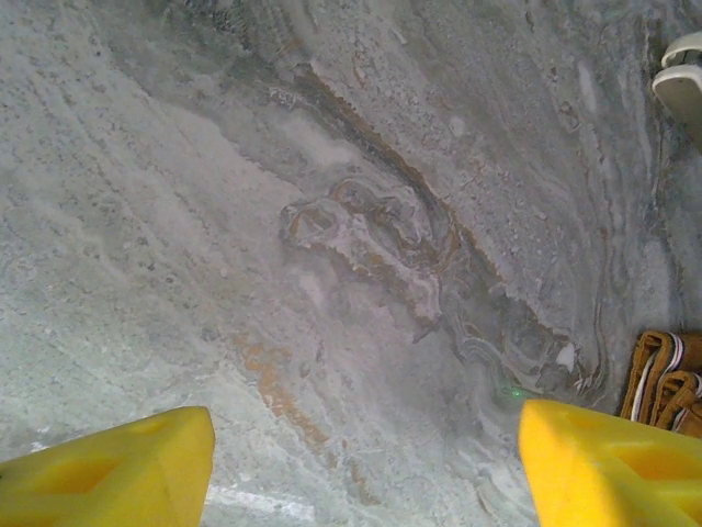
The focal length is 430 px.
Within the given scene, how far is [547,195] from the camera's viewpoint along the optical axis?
0.268 m

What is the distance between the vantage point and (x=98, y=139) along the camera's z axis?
5.91 inches

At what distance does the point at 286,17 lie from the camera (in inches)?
6.98

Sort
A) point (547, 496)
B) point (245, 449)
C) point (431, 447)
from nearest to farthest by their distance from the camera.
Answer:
point (547, 496)
point (245, 449)
point (431, 447)

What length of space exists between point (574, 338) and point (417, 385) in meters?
0.135

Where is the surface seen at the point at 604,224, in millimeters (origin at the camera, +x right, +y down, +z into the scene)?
(175, -28, 300)

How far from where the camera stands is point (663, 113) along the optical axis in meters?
0.320

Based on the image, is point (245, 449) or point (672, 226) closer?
point (245, 449)

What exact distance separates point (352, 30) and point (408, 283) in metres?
0.123

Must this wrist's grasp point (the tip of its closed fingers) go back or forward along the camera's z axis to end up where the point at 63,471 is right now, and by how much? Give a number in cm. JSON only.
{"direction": "back", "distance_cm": 2.4}

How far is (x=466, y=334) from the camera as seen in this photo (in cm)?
24.7

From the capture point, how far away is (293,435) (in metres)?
0.200

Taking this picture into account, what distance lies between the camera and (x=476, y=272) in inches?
9.65

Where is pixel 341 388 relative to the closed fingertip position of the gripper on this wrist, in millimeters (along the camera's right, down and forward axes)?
(-8, 25, 117)

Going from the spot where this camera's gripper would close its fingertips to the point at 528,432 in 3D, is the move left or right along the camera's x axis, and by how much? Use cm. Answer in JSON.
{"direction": "right", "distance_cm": 3.4}

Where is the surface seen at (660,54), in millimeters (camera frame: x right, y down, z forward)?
(222, -153, 310)

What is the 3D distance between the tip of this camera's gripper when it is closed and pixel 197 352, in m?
0.105

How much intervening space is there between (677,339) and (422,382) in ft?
0.787

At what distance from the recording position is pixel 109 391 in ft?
0.525

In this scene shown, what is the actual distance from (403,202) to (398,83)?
0.057 meters

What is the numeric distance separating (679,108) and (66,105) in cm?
38.0

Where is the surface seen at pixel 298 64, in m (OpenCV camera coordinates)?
(-0.024, -0.085, 0.182)

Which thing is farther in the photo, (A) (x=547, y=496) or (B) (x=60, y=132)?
(B) (x=60, y=132)

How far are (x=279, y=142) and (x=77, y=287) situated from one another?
0.309 ft

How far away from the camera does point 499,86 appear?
0.782 feet

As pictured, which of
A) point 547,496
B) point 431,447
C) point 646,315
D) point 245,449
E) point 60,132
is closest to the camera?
point 547,496

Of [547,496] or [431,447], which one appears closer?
[547,496]
